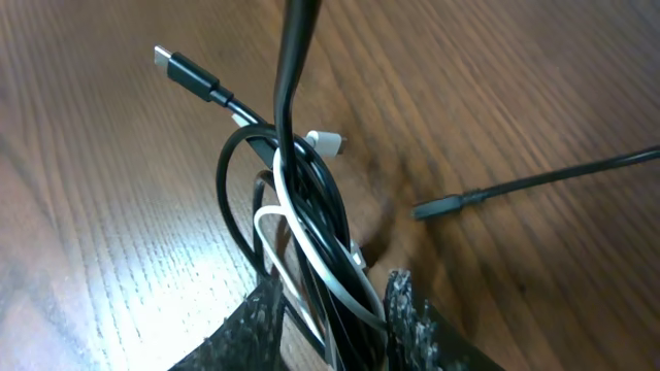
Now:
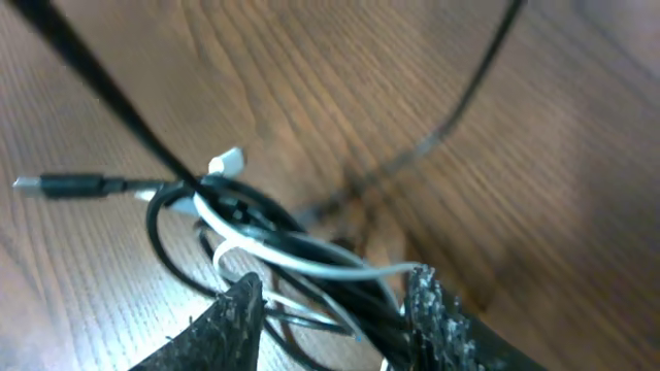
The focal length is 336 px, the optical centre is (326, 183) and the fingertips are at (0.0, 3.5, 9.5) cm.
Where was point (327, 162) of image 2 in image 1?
[370, 116]
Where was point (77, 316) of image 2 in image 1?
[90, 247]
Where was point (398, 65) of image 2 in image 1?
[458, 18]
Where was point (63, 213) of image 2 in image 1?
[79, 140]
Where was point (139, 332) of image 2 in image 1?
[154, 271]
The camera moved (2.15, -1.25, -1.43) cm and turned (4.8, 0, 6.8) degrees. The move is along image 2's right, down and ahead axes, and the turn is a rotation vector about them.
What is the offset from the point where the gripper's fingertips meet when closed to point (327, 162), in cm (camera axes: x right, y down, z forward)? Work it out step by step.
In image 1: (370, 116)
Lens distortion: small
Without the rotation = (370, 116) rotated by (-4.8, 0, -6.8) degrees = (363, 140)
Disparity in x = 363 - 327 = 36 px
Pixels from centre = 363 - 326 = 37 px
Depth = (focal length * move right - pixels from centre * move ahead) / disparity = (336 * 2.15 - 37 * (-1.43)) / 36 = (722.4 - (-52.91)) / 36 = 775.31 / 36 = 21.5 cm
Right of the camera = (x - centre x) * depth / focal length = (327 - 326) * 21.5 / 336 = 0.1 cm
Down from the camera = (y - centre y) * depth / focal length = (162 - 183) * 21.5 / 336 = -1.3 cm
From the fingertips = (right, down, depth) - fingertips = (0.1, -1.3, 21.5) - (0.0, 3.5, 9.5) = (0.1, -4.8, 12.0) cm
Between the fingers? no
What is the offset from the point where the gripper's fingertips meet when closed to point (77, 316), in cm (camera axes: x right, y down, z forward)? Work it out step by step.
In image 1: (90, 247)
Lens distortion: small
Without the rotation = (90, 247) rotated by (-4.8, 0, -6.8) degrees = (96, 305)
Disparity in x = 96 - 77 = 19 px
Pixels from centre = 96 - 326 = -230 px
Depth = (focal length * move right - pixels from centre * move ahead) / disparity = (336 * 2.15 - (-230) * (-1.43)) / 19 = (722.4 - 328.9) / 19 = 393.5 / 19 = 20.7 cm
Right of the camera: about -15.6 cm
Down from the camera: about 8.3 cm
From the fingertips = (right, down, depth) - fingertips = (-15.6, 8.3, 20.7) - (0.0, 3.5, 9.5) = (-15.6, 4.8, 11.2) cm
Between the fingers? no
